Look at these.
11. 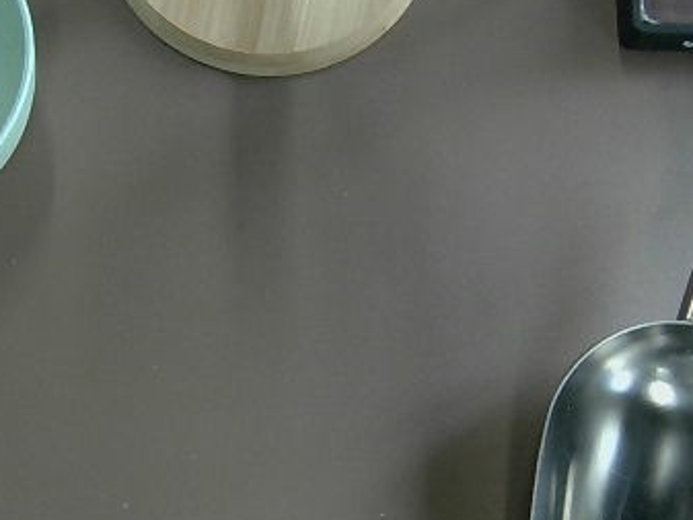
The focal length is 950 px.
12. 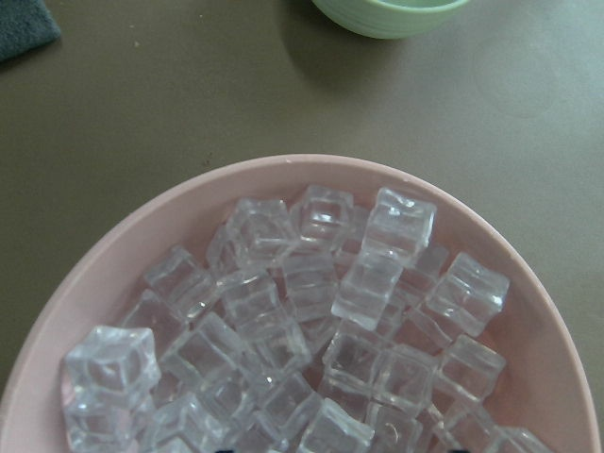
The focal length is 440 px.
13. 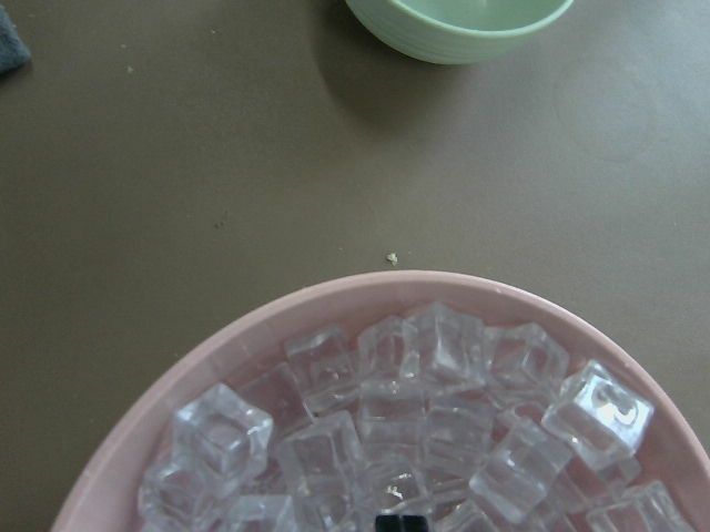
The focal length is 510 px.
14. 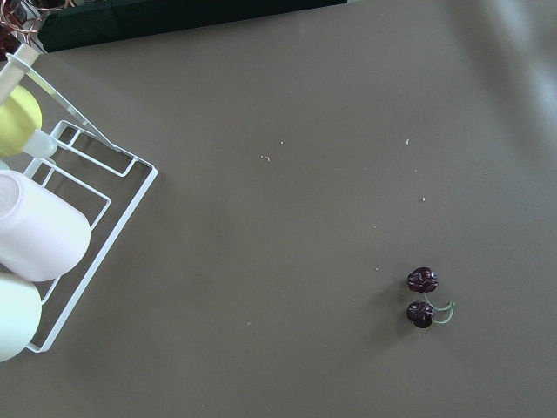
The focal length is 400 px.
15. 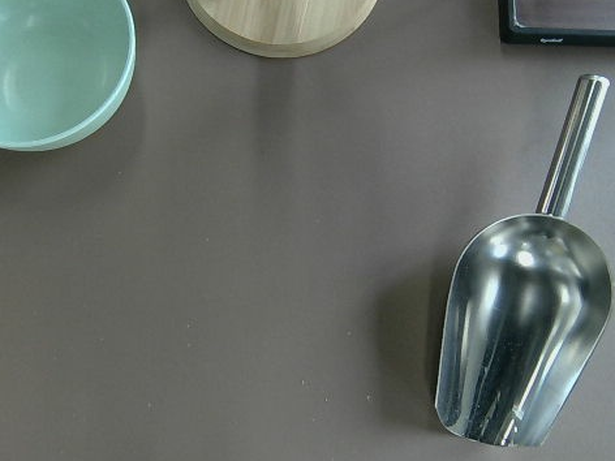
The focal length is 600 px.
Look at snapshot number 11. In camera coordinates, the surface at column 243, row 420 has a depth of 0.393 m.
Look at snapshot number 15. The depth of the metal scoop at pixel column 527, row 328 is 0.381 m.
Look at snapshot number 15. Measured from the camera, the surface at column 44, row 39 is 0.412 m away.
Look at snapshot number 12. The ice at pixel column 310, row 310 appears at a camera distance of 0.187 m.
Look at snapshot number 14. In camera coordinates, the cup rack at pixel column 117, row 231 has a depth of 0.445 m.
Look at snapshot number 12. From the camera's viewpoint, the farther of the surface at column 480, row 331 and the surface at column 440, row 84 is the surface at column 440, row 84.
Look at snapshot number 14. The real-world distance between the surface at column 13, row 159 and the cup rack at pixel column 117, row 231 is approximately 0.158 m.
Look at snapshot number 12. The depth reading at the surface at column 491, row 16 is 0.336 m.
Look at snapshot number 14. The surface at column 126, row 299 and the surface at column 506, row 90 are 0.503 m apart.
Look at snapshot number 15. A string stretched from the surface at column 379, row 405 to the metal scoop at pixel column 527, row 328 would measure 0.105 m.
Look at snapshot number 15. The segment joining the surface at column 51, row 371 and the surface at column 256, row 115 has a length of 0.218 m.
